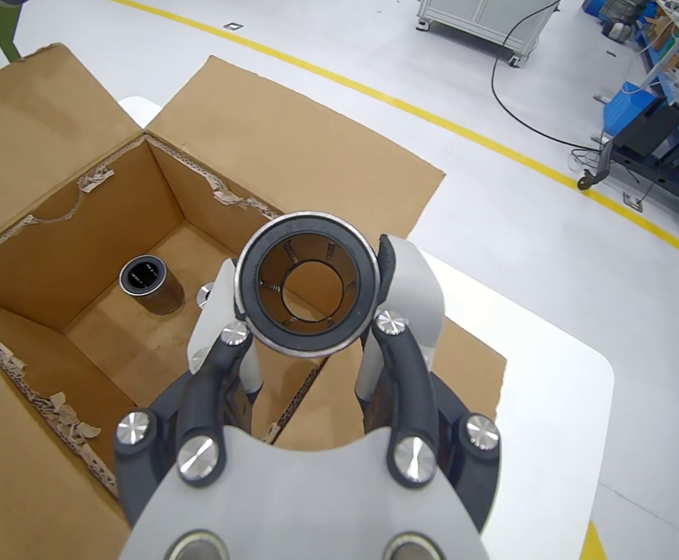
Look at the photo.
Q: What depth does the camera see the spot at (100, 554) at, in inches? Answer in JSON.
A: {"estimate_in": 5.7}
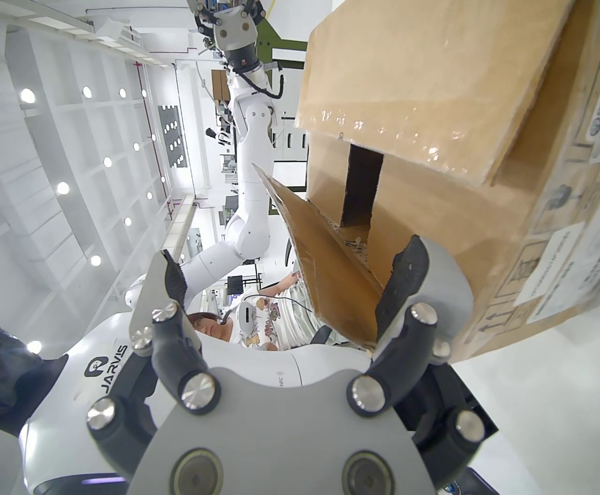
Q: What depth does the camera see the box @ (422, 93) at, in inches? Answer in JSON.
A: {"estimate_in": 4.4}
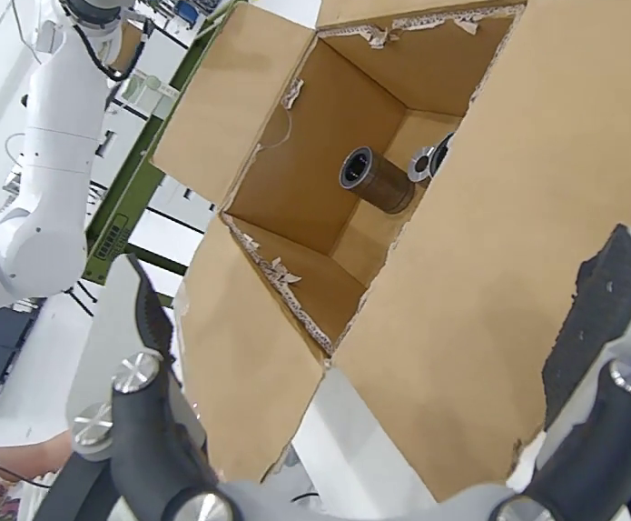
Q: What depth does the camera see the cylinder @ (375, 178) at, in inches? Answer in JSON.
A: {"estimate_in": 17.4}
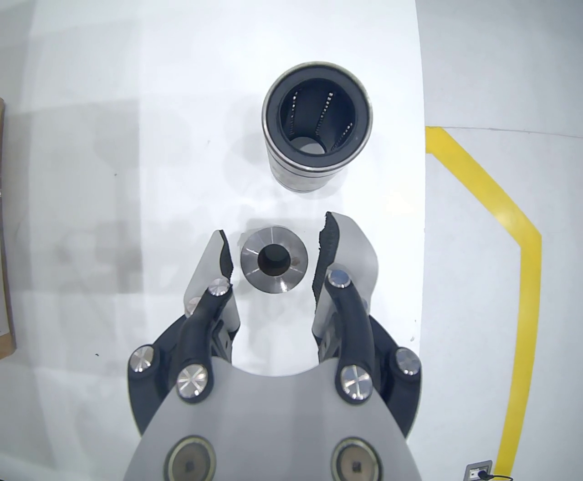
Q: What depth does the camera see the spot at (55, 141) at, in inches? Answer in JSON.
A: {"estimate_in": 6.7}
